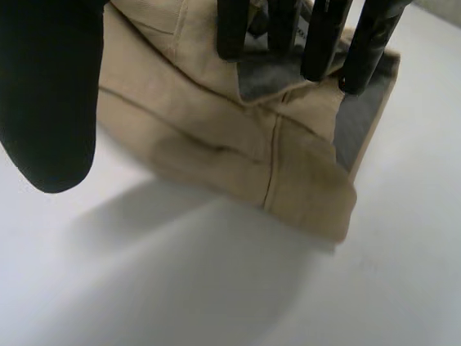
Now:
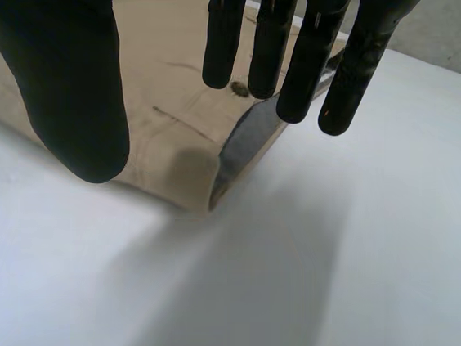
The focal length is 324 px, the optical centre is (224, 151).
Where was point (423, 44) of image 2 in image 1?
out of view
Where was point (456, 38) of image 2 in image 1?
out of view
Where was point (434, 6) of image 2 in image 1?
out of view
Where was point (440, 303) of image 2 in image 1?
out of view
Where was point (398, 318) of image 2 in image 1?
out of view
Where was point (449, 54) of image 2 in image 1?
out of view
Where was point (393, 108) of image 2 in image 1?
out of view
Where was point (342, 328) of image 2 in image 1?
out of view
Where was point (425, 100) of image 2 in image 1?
out of view
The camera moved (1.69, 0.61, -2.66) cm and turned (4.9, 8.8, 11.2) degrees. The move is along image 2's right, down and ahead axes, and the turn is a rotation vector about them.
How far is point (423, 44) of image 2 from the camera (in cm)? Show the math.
Match in image 1: out of view, so can't triangulate
Estimated depth ≈ 57.6 cm
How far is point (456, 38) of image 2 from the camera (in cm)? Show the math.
Match in image 1: out of view, so can't triangulate
Estimated depth ≈ 54.8 cm
